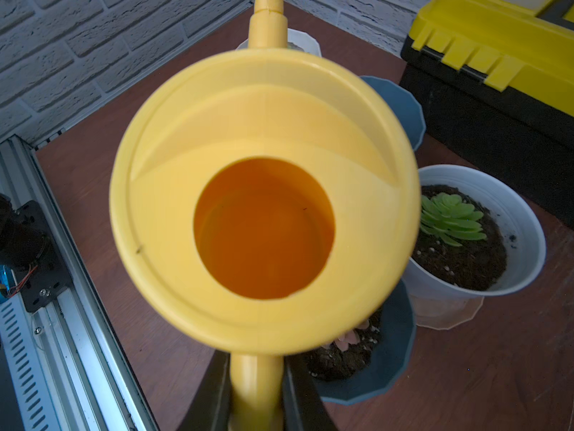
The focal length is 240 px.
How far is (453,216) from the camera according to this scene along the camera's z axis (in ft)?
0.896

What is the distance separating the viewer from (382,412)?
0.301 metres

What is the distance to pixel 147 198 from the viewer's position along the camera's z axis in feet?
0.202

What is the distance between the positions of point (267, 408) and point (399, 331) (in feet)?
0.667

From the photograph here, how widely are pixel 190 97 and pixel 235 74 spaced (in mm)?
15

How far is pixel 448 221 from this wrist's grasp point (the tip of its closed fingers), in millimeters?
251

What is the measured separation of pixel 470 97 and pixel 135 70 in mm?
744

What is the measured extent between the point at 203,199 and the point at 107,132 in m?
0.568

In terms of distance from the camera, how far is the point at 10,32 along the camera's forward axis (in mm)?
398

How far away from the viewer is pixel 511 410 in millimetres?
301

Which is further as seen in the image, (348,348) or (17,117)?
(17,117)

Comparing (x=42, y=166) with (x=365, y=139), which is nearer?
(x=365, y=139)

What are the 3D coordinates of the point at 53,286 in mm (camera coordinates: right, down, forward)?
(-372, 106, 342)

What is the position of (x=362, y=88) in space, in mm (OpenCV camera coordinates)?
(22, -35, 74)

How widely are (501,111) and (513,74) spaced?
0.166 ft

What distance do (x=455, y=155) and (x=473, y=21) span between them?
0.179 m

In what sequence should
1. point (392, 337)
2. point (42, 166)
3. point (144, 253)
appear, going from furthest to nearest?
point (42, 166), point (392, 337), point (144, 253)

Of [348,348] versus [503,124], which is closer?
[348,348]

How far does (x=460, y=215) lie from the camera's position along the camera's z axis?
10.74 inches

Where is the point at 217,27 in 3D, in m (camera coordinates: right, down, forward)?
(-0.205, -0.513, 0.678)

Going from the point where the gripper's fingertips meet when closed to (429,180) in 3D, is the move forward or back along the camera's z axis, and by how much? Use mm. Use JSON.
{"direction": "forward", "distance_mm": 205}

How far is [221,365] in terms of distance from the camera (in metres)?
0.064

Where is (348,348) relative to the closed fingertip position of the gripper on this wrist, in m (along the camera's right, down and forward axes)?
(0.071, 0.073, 0.155)

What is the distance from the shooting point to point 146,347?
318 mm

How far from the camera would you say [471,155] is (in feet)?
1.372

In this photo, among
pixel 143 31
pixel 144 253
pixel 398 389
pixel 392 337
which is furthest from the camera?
pixel 143 31

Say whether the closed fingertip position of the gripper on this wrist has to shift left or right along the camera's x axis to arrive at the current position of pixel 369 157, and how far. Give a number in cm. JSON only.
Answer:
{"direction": "right", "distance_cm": 3.5}
